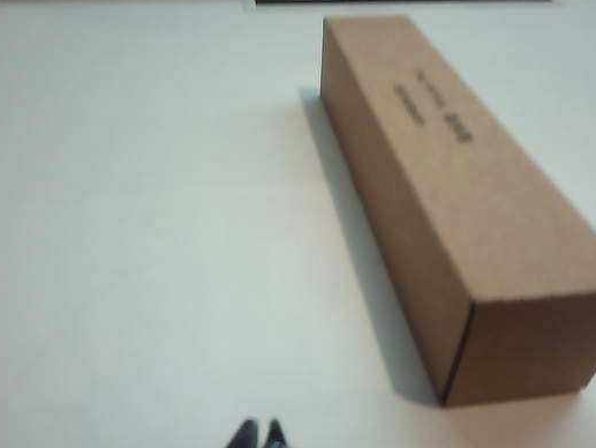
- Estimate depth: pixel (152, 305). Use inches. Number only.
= 10.3
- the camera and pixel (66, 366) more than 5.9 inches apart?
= Yes.
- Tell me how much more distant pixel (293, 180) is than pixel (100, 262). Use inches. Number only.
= 2.5
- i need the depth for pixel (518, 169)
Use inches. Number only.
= 9.6
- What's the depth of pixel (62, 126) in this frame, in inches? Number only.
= 15.4
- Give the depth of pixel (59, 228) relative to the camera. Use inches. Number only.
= 12.0
